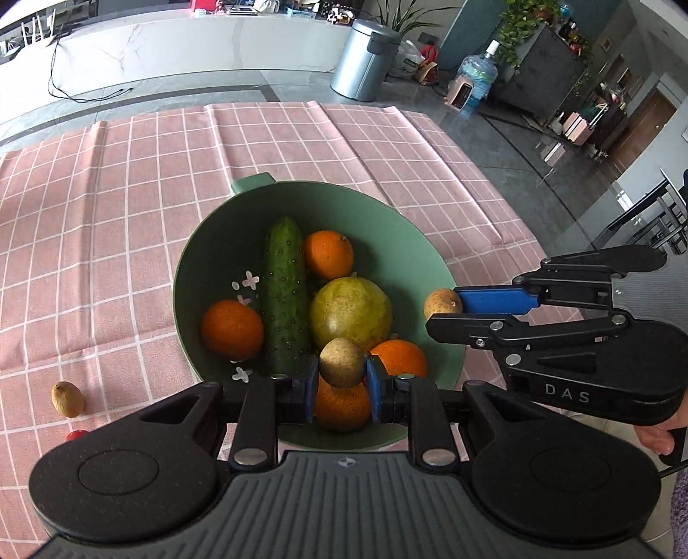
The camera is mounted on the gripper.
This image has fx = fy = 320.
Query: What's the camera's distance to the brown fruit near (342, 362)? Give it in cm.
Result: 13.7 cm.
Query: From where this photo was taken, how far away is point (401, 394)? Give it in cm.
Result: 10.3 cm.
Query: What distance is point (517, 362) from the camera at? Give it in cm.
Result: 11.8 cm.
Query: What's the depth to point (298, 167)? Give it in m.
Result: 0.366 m.
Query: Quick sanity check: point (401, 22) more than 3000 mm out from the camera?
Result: No.
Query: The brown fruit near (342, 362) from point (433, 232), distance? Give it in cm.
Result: 28.4 cm.
